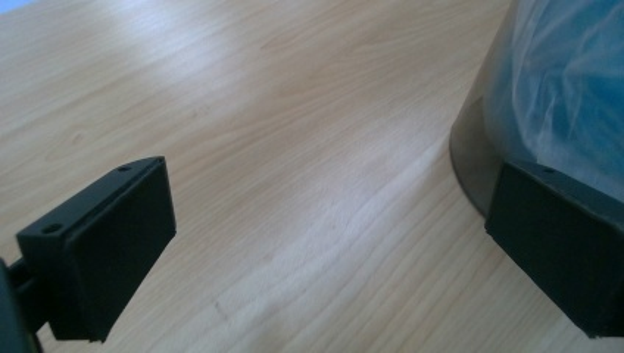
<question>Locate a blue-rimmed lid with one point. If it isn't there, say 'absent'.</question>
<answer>absent</answer>
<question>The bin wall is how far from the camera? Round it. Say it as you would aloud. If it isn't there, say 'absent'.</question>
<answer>nineteen centimetres</answer>
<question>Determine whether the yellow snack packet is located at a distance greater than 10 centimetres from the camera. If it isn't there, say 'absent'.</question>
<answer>absent</answer>
